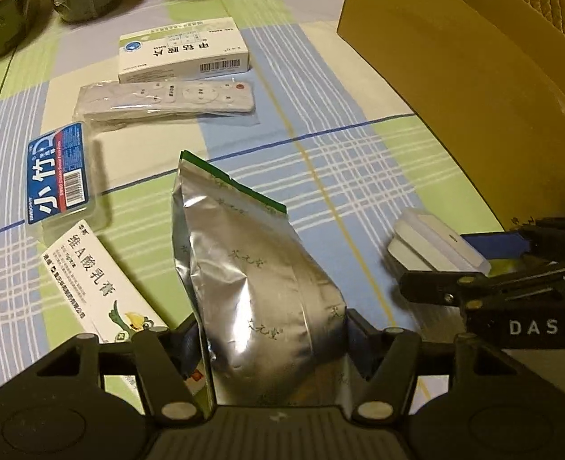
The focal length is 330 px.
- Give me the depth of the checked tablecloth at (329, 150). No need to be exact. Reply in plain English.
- Estimated at 27 cm.
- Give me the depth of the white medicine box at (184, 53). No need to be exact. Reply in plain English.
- Estimated at 26 cm.
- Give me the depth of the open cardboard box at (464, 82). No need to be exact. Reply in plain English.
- Estimated at 23 cm.
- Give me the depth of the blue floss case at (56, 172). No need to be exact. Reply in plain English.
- Estimated at 19 cm.
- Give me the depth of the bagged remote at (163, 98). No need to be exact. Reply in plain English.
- Estimated at 25 cm.
